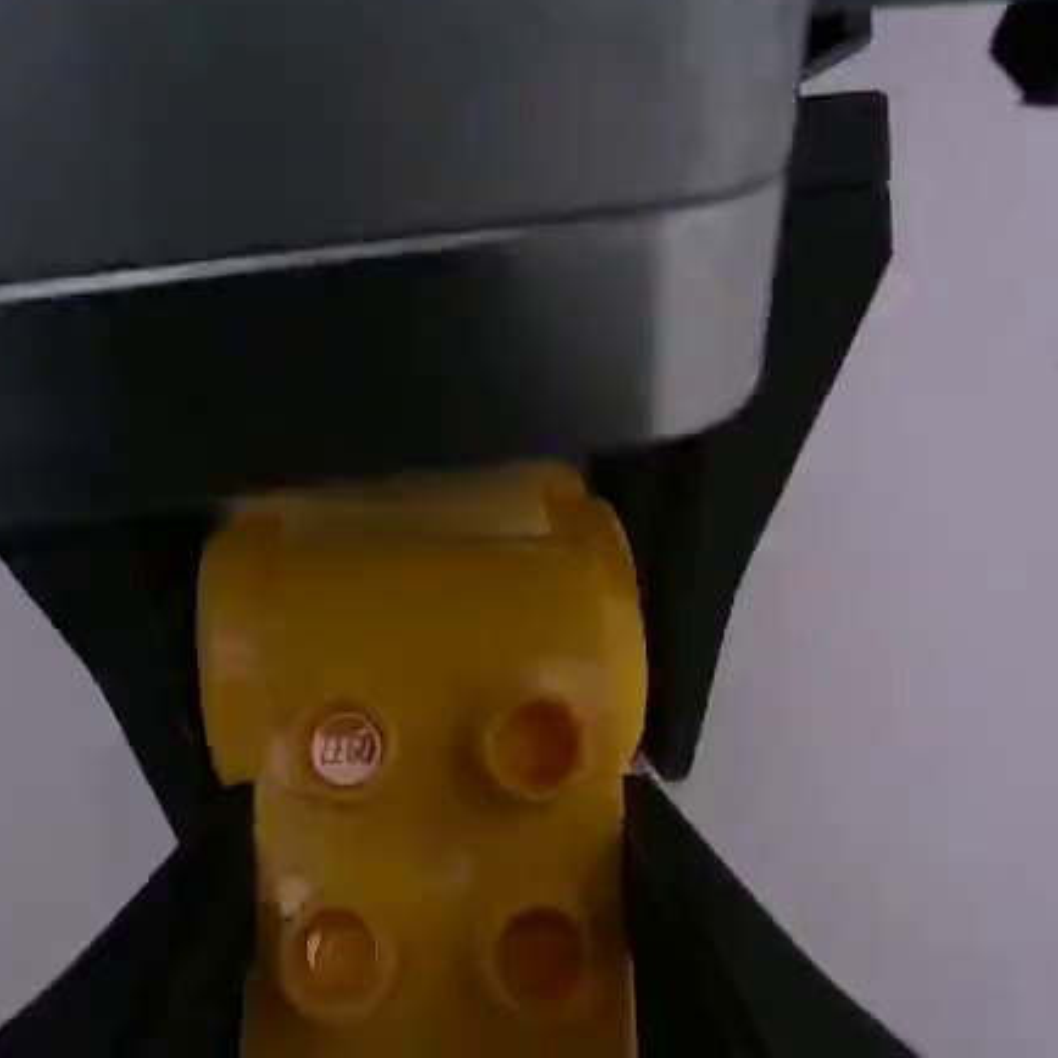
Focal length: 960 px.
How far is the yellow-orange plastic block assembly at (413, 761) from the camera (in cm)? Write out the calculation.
True size ≈ 3.6 cm
Opposite edges: (215, 761), (630, 761)
Size in the image = 630 − 215 = 415 px
Depth = focal length × true size ÷ size in the image = 960 × 3.6 ÷ 415 = 8.3 cm
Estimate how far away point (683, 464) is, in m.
0.10
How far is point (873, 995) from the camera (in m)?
0.13
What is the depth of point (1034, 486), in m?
0.16
